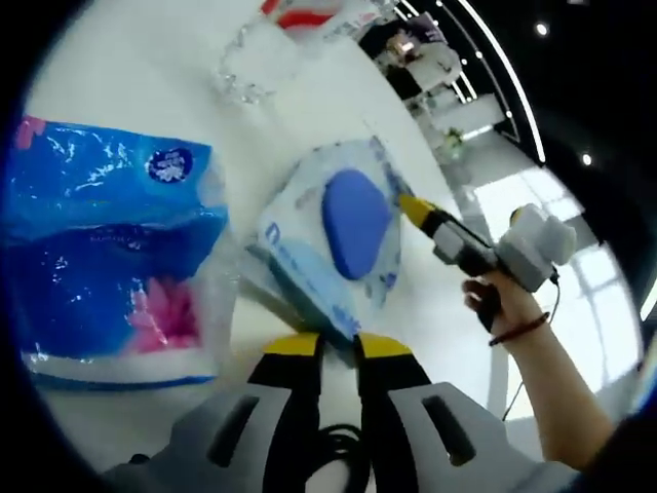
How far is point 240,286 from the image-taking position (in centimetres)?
9.4

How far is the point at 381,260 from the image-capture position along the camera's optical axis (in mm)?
183

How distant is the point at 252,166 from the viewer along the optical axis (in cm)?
11.8

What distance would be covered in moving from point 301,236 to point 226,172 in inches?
2.23

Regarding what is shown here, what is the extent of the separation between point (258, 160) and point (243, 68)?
0.335ft

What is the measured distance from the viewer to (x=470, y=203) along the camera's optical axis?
2.378 m

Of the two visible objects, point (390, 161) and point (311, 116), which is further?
point (390, 161)

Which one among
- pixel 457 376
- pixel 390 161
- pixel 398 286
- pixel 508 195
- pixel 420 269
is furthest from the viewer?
pixel 508 195

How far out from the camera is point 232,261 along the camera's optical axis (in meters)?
0.092

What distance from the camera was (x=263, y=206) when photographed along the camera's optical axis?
0.387 feet

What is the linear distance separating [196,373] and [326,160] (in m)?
0.162

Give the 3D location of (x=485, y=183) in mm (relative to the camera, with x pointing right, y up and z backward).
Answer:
(2954, 1144, -3541)

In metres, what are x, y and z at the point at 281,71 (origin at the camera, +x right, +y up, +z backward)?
(-0.057, 0.173, -0.169)

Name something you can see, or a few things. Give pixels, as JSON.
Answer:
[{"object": "clear plastic packet", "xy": [348, 220]}, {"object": "white table", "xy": [123, 114]}, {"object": "blue tissue pack", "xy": [103, 257]}, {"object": "black cable", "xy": [338, 457]}]

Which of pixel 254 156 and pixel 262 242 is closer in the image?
pixel 262 242

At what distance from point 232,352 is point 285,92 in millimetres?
203

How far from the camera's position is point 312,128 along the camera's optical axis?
178 mm

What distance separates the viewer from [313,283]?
4.59 inches
